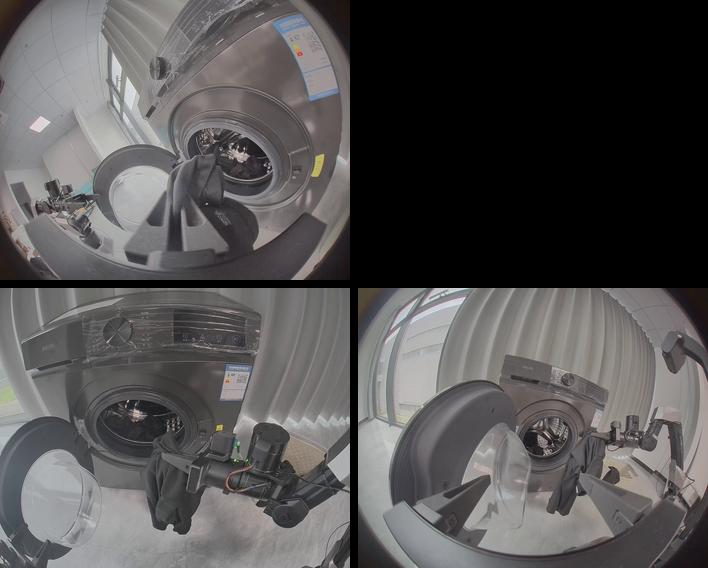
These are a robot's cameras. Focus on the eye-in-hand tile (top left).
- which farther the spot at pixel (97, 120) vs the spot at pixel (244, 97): The spot at pixel (97, 120)
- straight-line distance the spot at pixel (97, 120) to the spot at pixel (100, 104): 0.6 metres
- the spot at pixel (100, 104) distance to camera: 2.9 metres
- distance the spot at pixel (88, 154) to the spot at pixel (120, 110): 2.1 metres
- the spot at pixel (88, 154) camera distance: 2.8 metres
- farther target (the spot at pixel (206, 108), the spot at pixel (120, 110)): The spot at pixel (120, 110)
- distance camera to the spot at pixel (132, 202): 0.3 metres
